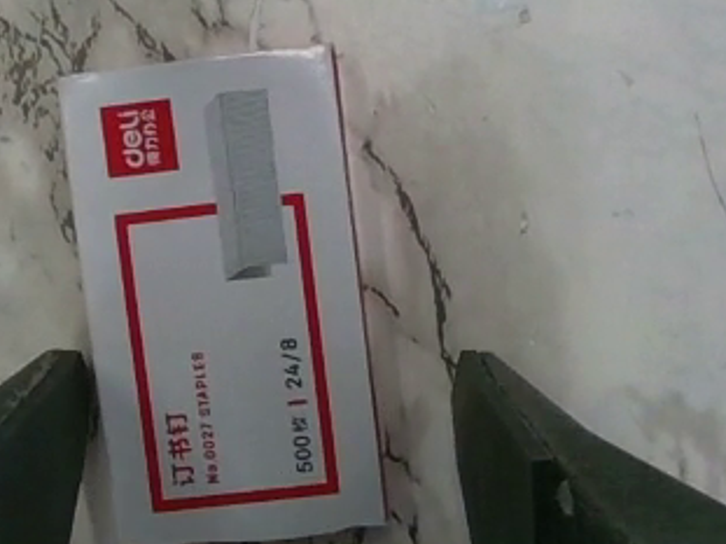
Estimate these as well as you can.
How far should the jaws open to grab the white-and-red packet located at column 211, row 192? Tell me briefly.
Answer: The white-and-red packet located at column 211, row 192 is approximately 3.8cm in width.
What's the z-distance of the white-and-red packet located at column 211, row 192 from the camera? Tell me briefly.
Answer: From the lens, the white-and-red packet located at column 211, row 192 is about 14.3cm away.
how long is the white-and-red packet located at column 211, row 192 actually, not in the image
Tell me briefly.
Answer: In real life, the white-and-red packet located at column 211, row 192 is about 6.8cm long.
